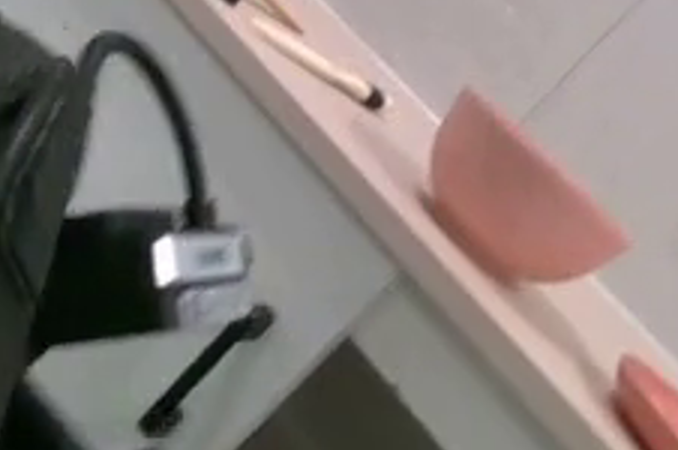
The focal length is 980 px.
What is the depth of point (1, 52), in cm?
25.8
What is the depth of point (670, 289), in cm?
105.1
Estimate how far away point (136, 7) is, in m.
0.65
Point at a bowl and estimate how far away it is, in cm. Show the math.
Pixel: (523, 217)
Edge pixels: (436, 138), (583, 275)
Span in pixels = √((583 − 436)² + (275 − 138)²) = 201 px
Actual span ≈ 12.2 cm
Depth = focal length × actual span ÷ span in pixels = 980 × 12.2 ÷ 201 = 59.5 cm
